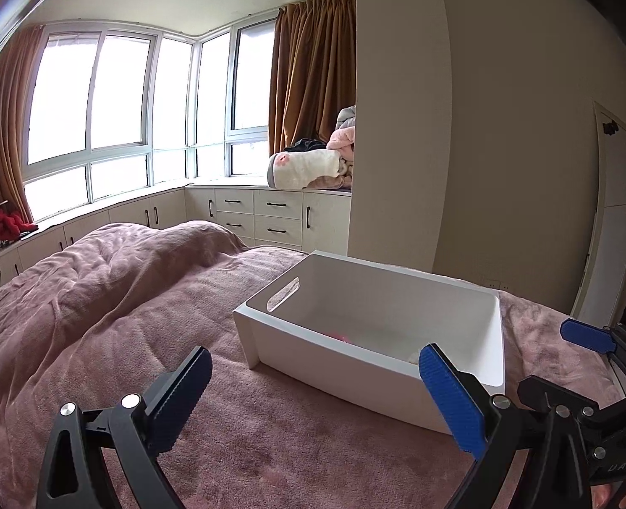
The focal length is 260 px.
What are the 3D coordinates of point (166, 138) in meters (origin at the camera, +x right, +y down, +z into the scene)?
(-1.537, -1.263, 2.213)

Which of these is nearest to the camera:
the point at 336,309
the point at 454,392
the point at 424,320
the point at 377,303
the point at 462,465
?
the point at 454,392

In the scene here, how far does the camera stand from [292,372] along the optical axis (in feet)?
0.966

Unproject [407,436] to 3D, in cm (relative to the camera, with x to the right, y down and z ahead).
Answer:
(10.2, 19.1, 21.0)

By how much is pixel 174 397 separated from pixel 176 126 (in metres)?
3.019

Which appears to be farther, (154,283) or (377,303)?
(154,283)

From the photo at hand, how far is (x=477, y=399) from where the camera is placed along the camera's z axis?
57mm

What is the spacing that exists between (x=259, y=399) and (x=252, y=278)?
0.914 feet

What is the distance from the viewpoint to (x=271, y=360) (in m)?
0.308

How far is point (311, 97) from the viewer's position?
1692 mm

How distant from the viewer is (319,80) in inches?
64.66

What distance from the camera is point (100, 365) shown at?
24.2cm

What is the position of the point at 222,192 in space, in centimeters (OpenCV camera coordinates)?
(-65.2, -45.9, 175.1)

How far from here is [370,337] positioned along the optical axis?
36.7 centimetres

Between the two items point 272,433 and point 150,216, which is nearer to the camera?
point 272,433

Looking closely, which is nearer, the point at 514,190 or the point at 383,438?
the point at 383,438

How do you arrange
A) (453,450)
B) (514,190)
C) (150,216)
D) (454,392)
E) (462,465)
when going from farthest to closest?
(150,216) > (514,190) > (453,450) > (462,465) > (454,392)

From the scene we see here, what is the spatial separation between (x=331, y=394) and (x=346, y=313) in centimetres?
15.9

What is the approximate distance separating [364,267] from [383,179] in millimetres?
721

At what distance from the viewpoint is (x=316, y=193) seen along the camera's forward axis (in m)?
1.467

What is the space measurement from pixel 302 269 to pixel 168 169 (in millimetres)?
2681

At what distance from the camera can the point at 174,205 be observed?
1833mm

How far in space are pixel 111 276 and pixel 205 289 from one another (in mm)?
217
